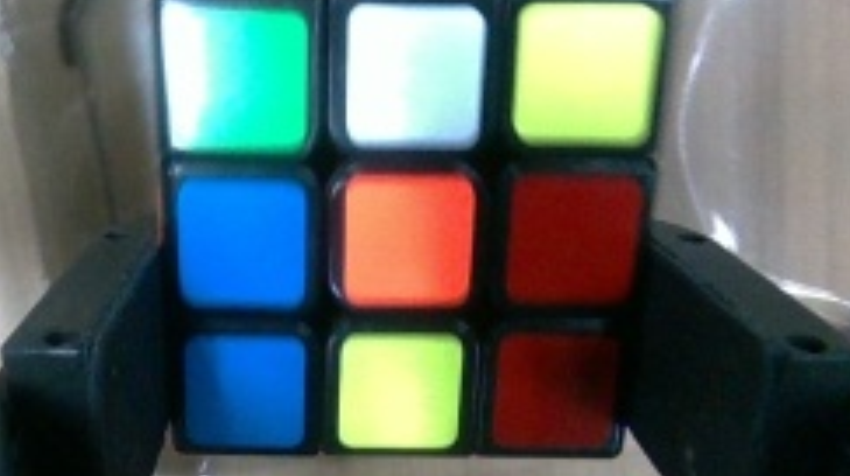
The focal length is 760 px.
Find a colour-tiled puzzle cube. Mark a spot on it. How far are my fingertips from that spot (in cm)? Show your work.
Where the fingertips would meet: at (377, 278), depth ≈ 11.2 cm
Colour-tiled puzzle cube: at (407, 120), depth ≈ 8.6 cm
Ahead = object depth − fingertip depth = 8.6 − 11.2 = -2.6 cm
Right of the fingertips ≈ 0.1 cm
Down from the fingertips ≈ -1.9 cm
Straight-line distance = √(ahead² + right² + down²) = √((-2.6)² + 0.1² + (-1.9)²) = 3.2 cm
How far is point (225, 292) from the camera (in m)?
0.092
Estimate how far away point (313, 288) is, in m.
0.090
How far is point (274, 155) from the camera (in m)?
0.089
